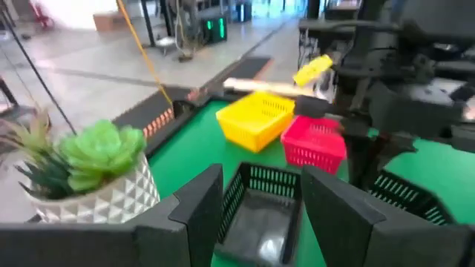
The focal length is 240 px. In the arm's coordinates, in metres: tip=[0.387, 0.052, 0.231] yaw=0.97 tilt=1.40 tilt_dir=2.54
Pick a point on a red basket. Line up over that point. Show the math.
Red basket: at (310, 153)
Where the gripper would land: below the image
Offset right in the image ~ 0.110 m
Offset up in the image ~ 0.263 m
Image right, in the arm's axes = (cos(yaw), sin(yaw)) = (cos(0.97), sin(0.97)) = (0.565, 0.825)
Image up, in the arm's axes = (-sin(yaw), cos(yaw)) = (-0.825, 0.565)
Move = offset right * image right + offset up * image up = 0.110 * (0.565, 0.825) + 0.263 * (-0.825, 0.565) = (-0.155, 0.239) m
Target = tip + move = (0.387, 0.052) + (-0.155, 0.239) = (0.232, 0.291) m
Distance to move = sqrt((-0.155)**2 + 0.239**2) = 0.285 m
Already lined up (within 0.02 m)? 0.285 >= 0.02, so no
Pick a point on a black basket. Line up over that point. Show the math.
Black basket: at (260, 226)
Where the gripper would land: below the image
Offset right in the image ~ 0.014 m
Offset up in the image ~ 0.153 m
Image right, in the arm's axes = (cos(yaw), sin(yaw)) = (cos(0.97), sin(0.97)) = (0.565, 0.825)
Image up, in the arm's axes = (-sin(yaw), cos(yaw)) = (-0.825, 0.565)
Move = offset right * image right + offset up * image up = 0.014 * (0.565, 0.825) + 0.153 * (-0.825, 0.565) = (-0.118, 0.098) m
Target = tip + move = (0.387, 0.052) + (-0.118, 0.098) = (0.269, 0.150) m
Distance to move = sqrt((-0.118)**2 + 0.098**2) = 0.153 m
Already lined up (within 0.02 m)? 0.153 >= 0.02, so no
